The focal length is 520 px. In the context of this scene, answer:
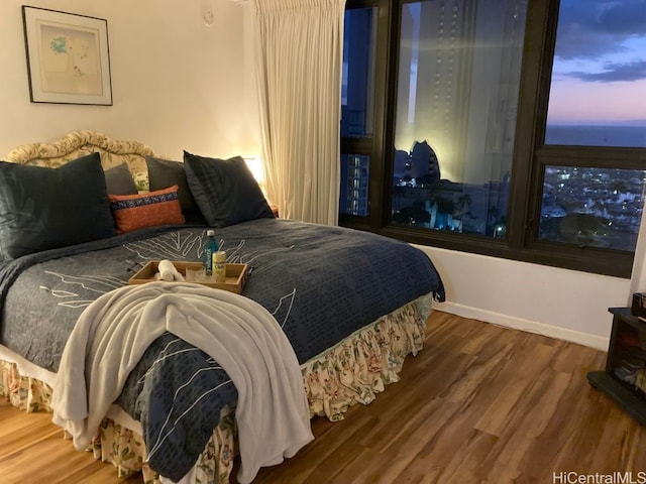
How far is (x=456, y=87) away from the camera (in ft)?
11.5

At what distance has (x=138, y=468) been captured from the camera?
1.86 m

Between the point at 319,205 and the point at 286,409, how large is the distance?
89.1 inches

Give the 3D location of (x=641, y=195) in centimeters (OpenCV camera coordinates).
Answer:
(180, -27, 293)

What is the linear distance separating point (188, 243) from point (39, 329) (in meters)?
0.86

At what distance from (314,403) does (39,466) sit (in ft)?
3.50

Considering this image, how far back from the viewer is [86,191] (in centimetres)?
258

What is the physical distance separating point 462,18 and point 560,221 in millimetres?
1468

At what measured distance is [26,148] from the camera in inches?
112

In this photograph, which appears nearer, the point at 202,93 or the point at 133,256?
the point at 133,256

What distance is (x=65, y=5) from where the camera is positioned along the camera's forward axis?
2.98 metres

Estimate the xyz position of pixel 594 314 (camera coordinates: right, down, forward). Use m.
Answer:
(1.59, 0.42, 3.03)

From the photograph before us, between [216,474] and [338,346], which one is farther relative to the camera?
[338,346]

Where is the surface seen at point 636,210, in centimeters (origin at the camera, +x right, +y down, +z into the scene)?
(180, -18, 298)

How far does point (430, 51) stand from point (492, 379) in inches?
87.5

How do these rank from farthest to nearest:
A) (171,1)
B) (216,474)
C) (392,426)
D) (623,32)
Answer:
(171,1), (623,32), (392,426), (216,474)

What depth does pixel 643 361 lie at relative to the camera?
241cm

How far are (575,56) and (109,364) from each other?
2.97 m

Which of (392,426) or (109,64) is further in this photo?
(109,64)

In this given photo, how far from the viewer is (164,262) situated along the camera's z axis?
2.05m

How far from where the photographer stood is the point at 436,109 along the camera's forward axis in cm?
361

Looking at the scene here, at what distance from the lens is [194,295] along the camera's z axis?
1.80m

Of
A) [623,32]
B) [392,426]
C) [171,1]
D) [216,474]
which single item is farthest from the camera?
[171,1]
